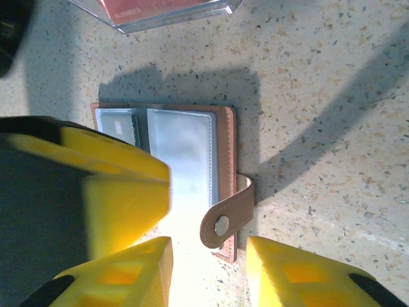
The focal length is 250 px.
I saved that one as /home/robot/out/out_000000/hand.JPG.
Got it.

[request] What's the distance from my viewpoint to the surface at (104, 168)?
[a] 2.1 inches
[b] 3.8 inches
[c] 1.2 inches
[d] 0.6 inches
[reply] b
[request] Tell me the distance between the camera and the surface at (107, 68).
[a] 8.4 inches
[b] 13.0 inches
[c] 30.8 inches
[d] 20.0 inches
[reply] a
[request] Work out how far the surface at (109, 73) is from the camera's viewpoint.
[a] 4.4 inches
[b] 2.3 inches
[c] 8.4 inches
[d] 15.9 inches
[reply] c
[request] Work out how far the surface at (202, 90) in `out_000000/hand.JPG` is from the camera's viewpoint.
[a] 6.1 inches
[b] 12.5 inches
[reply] a
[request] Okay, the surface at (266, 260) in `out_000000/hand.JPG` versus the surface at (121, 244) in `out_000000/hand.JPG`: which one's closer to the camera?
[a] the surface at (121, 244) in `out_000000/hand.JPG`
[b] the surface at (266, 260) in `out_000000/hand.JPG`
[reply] b
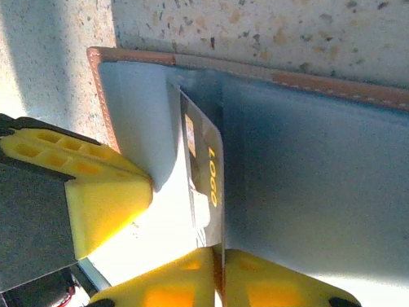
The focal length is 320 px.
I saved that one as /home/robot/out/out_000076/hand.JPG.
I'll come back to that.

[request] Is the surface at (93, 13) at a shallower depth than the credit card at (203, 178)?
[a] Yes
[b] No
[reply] b
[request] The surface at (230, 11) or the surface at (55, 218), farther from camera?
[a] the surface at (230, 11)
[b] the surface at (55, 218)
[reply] b
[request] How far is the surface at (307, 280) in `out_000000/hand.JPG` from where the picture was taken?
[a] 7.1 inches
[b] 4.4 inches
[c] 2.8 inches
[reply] c
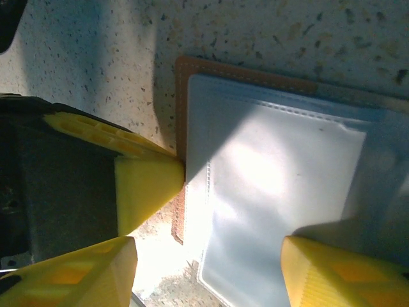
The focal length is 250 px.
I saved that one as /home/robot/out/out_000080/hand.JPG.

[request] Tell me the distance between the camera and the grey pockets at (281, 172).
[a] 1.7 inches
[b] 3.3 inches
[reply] b
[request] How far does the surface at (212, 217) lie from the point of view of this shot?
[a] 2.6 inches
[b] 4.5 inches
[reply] b
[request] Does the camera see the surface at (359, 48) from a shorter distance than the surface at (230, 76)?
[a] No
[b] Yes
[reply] b
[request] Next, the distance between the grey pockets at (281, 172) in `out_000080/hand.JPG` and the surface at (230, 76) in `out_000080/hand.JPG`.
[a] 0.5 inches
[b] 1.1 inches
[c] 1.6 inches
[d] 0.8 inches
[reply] c
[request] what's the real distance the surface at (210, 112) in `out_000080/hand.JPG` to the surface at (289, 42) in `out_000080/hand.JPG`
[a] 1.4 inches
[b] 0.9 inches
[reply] a
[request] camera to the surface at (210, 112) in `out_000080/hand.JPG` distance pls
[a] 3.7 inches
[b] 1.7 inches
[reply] a
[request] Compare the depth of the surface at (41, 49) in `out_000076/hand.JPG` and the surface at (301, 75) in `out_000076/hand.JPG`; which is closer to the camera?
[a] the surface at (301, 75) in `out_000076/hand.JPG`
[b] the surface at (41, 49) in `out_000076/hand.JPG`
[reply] a
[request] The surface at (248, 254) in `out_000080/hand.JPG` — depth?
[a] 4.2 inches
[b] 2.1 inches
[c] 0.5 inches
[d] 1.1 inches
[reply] a
